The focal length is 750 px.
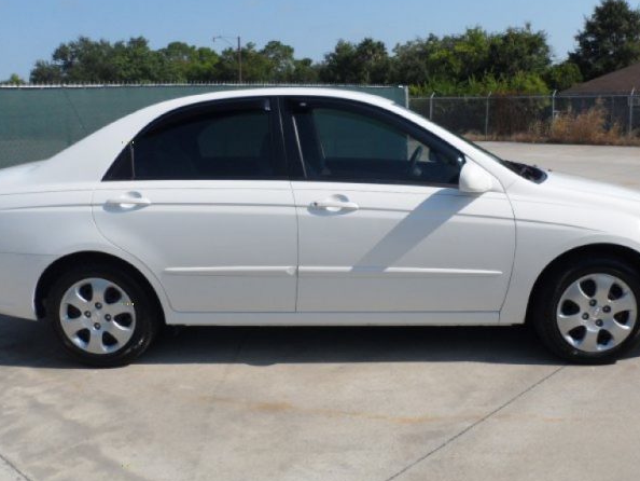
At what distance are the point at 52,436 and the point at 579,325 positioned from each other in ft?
9.97

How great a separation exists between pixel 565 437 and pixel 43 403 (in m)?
2.84

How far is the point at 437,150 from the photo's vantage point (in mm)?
4569

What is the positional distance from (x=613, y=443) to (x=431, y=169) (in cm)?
188

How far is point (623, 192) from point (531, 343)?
114 centimetres

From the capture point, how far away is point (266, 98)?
4.75 metres

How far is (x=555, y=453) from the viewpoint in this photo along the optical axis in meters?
3.51

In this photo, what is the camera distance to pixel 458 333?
5171 millimetres

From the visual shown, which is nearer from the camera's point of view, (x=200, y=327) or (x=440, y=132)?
(x=440, y=132)

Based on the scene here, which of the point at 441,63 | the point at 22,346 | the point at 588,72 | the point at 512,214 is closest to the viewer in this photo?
the point at 512,214

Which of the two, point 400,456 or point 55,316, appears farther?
point 55,316

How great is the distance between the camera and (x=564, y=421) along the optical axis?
3.84 m

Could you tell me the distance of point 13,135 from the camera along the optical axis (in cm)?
977

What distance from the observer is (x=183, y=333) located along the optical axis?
17.7ft

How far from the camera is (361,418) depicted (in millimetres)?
3933

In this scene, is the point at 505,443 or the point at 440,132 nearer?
the point at 505,443

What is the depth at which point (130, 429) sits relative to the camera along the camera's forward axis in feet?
12.8

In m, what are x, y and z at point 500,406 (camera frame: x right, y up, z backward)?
(0.98, -0.90, -4.02)

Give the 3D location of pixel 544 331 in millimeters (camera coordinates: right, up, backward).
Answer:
(1367, -554, -4522)

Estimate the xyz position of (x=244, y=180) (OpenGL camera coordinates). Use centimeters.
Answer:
(-46, 36, -458)

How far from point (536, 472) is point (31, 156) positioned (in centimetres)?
843

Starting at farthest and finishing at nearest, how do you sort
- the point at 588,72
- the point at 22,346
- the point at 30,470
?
the point at 588,72, the point at 22,346, the point at 30,470

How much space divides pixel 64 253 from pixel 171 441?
4.90 ft
